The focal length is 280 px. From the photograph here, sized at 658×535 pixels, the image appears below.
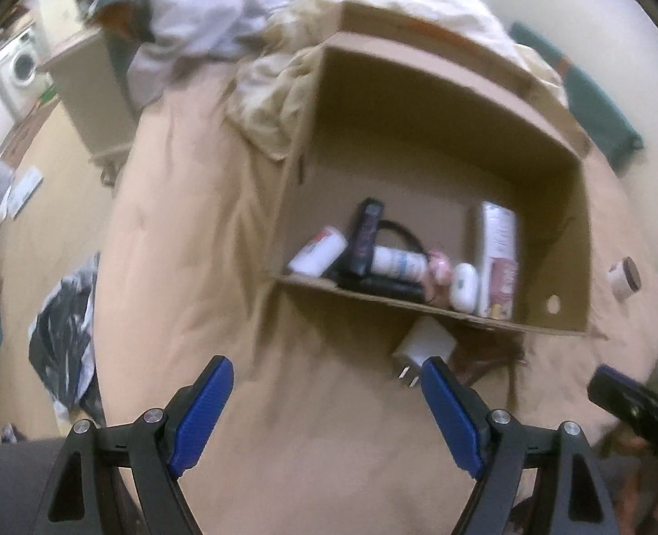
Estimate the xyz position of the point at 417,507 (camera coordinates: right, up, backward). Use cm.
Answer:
(7.8, -20.5, -16.4)

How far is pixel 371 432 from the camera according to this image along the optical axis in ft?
0.63

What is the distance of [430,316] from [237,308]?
16.3 cm

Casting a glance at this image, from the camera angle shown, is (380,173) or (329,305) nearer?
(329,305)

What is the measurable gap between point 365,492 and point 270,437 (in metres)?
0.09

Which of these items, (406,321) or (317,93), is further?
(406,321)

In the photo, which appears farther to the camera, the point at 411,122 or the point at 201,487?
the point at 411,122

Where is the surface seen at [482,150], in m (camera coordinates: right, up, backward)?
(0.165, 0.128, -0.249)

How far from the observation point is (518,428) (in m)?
0.06

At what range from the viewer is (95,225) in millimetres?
698

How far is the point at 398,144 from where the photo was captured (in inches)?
10.77

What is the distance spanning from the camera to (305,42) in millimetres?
289

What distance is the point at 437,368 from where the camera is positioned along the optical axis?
0.10 m

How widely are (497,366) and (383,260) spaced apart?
0.531 ft

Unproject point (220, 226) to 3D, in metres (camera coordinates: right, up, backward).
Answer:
(-0.101, 0.039, -0.244)

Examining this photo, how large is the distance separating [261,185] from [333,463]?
263 mm

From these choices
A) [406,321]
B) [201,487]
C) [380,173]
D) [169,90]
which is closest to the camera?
[201,487]

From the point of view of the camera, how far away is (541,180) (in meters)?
0.25

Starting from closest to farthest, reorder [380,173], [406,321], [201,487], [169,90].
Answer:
[201,487] → [406,321] → [380,173] → [169,90]

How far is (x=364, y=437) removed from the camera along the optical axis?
0.19m

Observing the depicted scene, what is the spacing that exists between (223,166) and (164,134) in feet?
0.39

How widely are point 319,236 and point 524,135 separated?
223mm

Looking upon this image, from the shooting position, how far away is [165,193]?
251 mm
